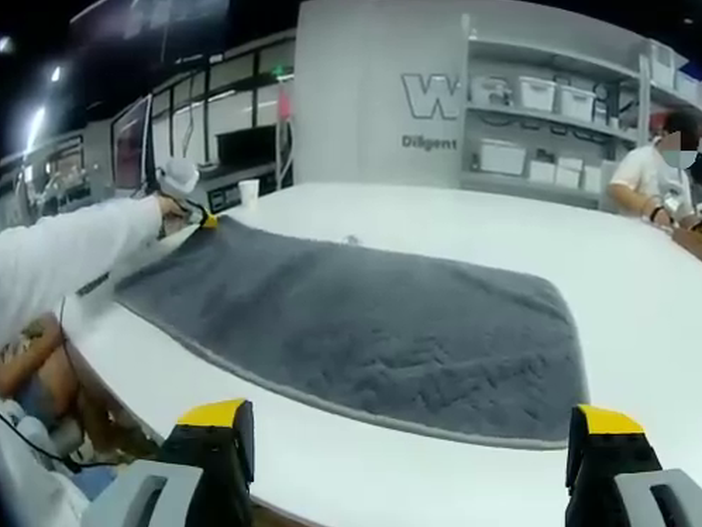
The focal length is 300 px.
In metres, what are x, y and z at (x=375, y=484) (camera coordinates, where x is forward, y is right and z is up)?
(0.160, 0.010, -0.148)

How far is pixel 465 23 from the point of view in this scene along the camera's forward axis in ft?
5.07

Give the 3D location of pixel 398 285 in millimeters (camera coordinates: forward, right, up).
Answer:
(408, 65, -30)

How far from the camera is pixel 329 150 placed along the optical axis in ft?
9.55

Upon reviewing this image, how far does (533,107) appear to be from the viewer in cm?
162.5

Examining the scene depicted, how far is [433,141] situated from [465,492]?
2861 mm

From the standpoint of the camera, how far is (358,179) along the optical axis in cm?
296.2

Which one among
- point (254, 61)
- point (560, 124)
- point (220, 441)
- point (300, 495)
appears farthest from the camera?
point (254, 61)

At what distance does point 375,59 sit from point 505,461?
311.1 centimetres

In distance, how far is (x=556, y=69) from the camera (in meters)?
1.81

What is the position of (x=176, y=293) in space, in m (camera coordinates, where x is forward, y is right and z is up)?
(0.414, -0.280, -0.044)

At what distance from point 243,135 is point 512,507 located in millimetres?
3676

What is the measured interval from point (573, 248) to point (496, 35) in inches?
105.57

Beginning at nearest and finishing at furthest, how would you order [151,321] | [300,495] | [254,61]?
[300,495], [151,321], [254,61]

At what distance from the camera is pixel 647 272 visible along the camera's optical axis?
40.2cm

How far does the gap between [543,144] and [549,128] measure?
170mm

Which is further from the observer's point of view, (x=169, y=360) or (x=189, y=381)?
(x=169, y=360)

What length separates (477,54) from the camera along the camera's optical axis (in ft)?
6.34

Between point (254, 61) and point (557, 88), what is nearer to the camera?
point (557, 88)

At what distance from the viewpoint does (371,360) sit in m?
0.27

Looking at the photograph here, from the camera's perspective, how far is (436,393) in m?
0.23

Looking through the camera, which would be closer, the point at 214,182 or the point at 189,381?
the point at 189,381

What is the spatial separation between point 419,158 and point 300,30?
1.97 meters
